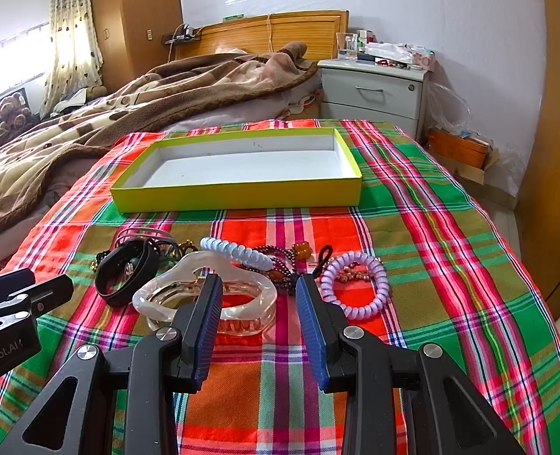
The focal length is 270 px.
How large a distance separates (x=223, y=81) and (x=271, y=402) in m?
1.203

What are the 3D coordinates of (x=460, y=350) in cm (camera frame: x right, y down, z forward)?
(12.5, 8.5, 14.0)

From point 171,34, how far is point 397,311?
7.636ft

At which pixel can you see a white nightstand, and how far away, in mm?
(373, 96), 838 mm

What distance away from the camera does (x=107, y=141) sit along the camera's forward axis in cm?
53.7

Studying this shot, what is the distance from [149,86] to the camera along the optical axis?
1153 millimetres

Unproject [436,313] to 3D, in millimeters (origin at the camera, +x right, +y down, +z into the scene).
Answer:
(116, 64, 168)

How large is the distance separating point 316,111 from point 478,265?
943 millimetres

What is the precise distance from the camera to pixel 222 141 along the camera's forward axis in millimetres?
376

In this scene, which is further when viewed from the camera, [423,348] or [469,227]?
[469,227]

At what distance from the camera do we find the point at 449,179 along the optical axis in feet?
1.013

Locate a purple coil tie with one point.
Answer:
(355,291)

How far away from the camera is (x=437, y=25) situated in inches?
32.93

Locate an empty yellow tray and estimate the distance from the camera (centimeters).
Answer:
(237, 195), 26.1 centimeters

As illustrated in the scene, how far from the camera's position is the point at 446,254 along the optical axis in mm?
213

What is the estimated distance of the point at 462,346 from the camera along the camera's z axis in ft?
0.465

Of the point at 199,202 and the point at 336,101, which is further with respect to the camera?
the point at 336,101

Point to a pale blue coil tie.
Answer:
(235, 251)

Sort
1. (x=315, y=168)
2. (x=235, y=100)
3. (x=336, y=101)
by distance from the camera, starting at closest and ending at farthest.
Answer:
(x=315, y=168) < (x=235, y=100) < (x=336, y=101)

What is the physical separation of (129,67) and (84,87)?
2.495 feet

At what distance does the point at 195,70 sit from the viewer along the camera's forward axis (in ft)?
4.061
